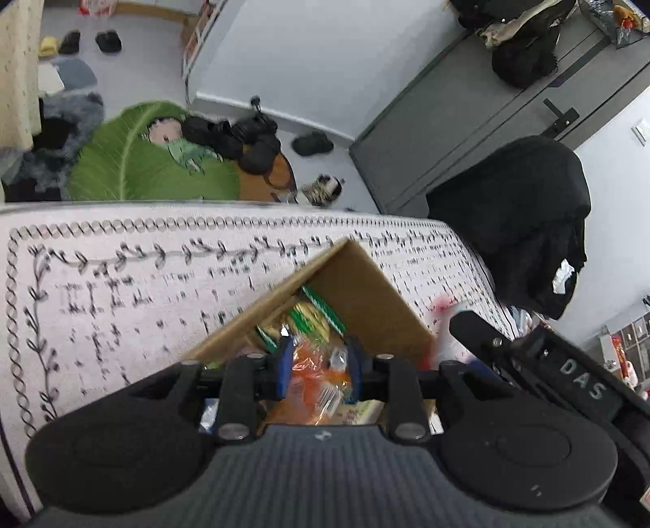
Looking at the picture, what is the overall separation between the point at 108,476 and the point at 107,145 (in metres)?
1.00

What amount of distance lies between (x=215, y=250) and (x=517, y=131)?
1.17 metres

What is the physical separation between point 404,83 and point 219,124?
921 millimetres

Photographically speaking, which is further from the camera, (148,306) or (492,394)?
(148,306)

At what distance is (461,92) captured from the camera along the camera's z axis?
1048 mm

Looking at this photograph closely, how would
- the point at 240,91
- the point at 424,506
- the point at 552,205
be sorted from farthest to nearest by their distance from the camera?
the point at 240,91 → the point at 552,205 → the point at 424,506

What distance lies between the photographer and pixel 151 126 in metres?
0.83

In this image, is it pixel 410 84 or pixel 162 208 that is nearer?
pixel 162 208

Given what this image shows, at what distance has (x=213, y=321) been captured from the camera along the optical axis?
244mm

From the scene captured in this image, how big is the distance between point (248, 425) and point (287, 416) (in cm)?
12.6

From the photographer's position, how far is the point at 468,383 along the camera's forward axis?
8.5 centimetres

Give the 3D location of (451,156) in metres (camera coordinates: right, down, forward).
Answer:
(0.542, -0.484, 1.128)

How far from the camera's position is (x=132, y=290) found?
0.21m

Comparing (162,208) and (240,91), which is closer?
(162,208)

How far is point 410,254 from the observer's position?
1.529 ft

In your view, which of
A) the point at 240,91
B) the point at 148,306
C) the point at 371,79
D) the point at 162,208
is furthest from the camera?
the point at 371,79

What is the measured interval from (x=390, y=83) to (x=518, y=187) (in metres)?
0.99

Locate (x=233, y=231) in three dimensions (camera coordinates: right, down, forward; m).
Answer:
(-0.090, -0.041, 0.295)

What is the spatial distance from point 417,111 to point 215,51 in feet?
3.04

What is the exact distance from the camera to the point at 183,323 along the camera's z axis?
0.743ft

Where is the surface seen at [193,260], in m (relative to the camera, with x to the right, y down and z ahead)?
(-0.116, -0.010, 0.256)

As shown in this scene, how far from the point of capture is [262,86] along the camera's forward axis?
1.04 metres

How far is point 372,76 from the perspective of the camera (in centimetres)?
114.2
